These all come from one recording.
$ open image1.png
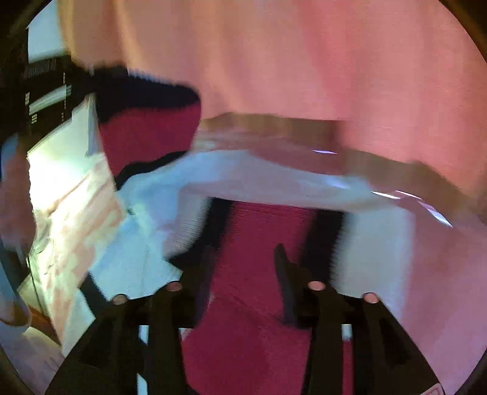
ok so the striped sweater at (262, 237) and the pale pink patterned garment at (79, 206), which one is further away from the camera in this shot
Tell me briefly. The pale pink patterned garment, by depth.
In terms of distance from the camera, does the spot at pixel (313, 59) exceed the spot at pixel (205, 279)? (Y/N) Y
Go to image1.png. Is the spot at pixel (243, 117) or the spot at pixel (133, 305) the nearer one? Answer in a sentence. The spot at pixel (133, 305) is nearer the lens.
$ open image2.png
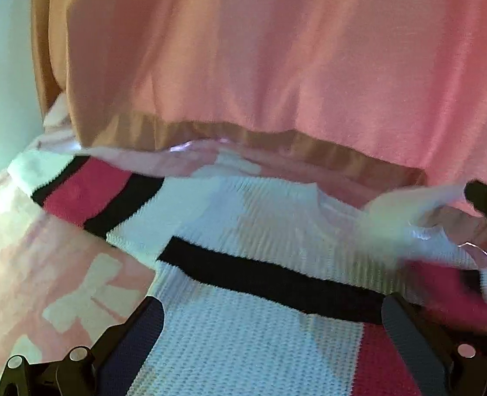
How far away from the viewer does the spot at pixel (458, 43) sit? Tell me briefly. 22.5cm from the camera.
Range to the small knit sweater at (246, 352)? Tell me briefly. 21.9cm.
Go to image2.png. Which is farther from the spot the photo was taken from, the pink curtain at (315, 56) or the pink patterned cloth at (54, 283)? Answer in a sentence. The pink curtain is farther.
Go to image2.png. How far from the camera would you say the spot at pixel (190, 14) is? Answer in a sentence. It's 31.1cm away.
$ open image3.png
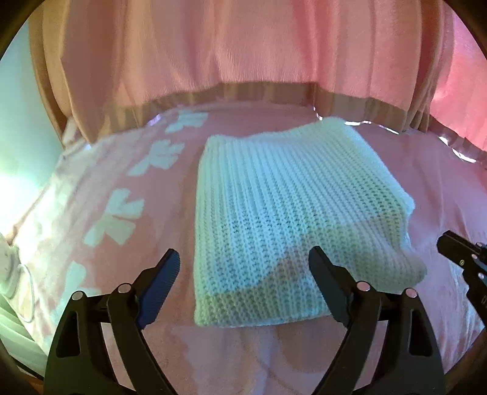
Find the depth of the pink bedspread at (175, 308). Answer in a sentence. The pink bedspread at (175, 308) sits about 15.4cm away.
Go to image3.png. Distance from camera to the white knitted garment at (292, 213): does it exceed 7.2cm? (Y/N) Y
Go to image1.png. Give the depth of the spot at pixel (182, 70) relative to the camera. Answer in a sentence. The depth is 29.3cm.
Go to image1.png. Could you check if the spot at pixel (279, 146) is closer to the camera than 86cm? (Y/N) Y
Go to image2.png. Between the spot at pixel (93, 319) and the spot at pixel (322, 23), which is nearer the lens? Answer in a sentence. That's the spot at pixel (93, 319).
